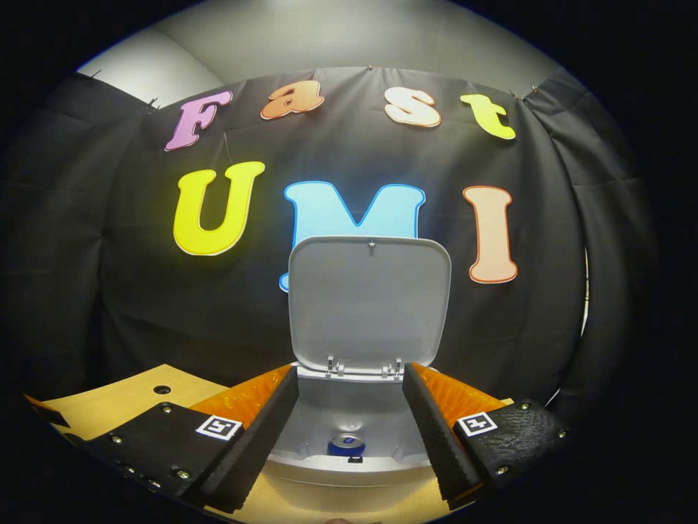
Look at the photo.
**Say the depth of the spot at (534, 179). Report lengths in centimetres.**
~52.7 cm

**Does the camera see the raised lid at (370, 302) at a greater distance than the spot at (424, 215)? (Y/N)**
N

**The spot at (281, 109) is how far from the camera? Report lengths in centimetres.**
~56.3 cm

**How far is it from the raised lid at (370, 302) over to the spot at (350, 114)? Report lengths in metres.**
~0.628 m

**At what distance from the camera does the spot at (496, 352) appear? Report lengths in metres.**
~0.511 m

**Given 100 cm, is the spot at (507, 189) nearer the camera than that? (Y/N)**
Y

